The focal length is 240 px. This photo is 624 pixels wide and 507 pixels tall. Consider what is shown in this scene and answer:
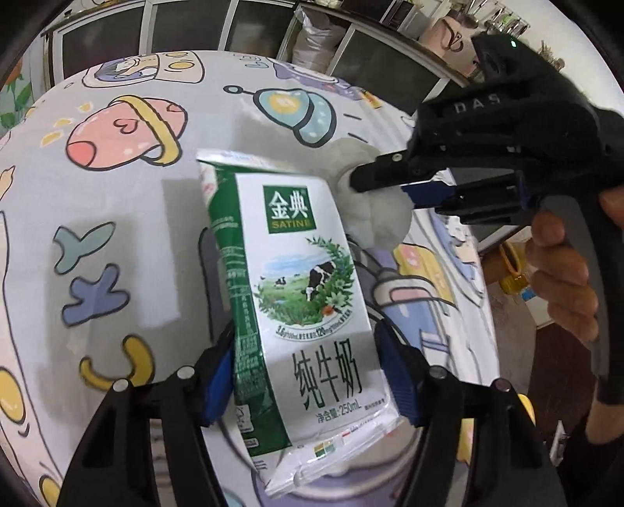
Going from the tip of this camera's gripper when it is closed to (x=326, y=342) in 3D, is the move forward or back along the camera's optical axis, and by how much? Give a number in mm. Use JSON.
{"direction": "back", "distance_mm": 19}

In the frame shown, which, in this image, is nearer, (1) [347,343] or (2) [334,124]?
(1) [347,343]

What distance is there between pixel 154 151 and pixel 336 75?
1.38 meters

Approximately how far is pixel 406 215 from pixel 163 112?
0.28m

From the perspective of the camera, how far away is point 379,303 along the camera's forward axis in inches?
7.59

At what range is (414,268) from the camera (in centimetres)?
22.4

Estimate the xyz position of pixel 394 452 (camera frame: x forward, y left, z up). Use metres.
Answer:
(0.135, -0.064, -0.145)

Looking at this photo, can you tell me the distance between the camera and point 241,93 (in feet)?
0.86

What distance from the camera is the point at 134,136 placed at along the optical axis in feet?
0.56

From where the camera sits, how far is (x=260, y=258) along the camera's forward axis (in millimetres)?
109

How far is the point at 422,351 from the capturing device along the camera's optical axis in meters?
0.19

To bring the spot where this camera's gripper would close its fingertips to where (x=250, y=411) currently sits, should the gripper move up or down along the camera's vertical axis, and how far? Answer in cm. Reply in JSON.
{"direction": "down", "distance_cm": 2.8}

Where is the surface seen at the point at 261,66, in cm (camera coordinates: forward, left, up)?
(32.7, 9.5, 37.2)

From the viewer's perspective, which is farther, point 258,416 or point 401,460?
point 401,460

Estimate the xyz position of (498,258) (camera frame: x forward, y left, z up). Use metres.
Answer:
(1.030, -1.028, 0.036)

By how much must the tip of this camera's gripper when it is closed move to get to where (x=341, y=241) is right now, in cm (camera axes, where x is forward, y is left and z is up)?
(0.5, -1.7, 4.8)

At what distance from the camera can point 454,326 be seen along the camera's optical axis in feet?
0.70

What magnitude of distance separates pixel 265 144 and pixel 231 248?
0.561ft

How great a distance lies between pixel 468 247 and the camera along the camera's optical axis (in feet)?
0.95

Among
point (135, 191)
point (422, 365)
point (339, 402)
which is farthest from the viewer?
point (135, 191)

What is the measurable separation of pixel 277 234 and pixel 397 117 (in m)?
0.47

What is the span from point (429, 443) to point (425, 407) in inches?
0.82

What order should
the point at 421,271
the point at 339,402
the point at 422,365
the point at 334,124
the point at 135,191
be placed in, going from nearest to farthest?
the point at 422,365 → the point at 339,402 → the point at 135,191 → the point at 421,271 → the point at 334,124

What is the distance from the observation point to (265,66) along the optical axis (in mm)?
331

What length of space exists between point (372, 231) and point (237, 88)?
29.9 cm

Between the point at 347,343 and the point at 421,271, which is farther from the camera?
the point at 421,271

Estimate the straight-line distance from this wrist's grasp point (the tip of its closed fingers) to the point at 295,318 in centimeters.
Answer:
2.6
